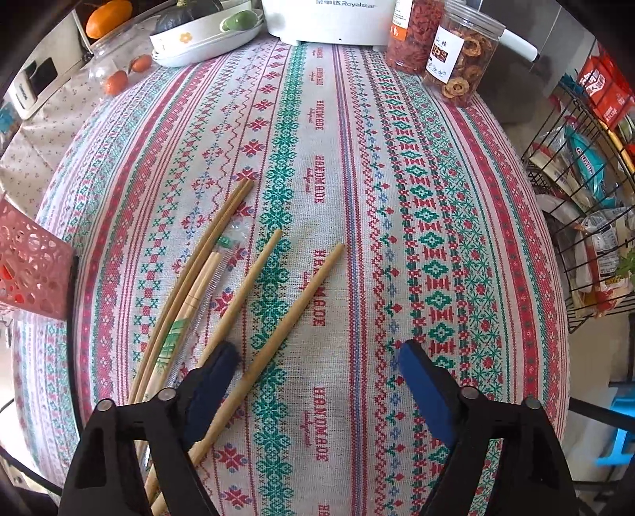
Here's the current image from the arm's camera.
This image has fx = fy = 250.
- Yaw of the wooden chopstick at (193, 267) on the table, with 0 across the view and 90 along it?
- about 64 degrees
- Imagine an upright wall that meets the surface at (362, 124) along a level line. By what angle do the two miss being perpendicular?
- about 0 degrees
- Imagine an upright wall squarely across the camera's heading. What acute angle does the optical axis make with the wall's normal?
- about 69 degrees
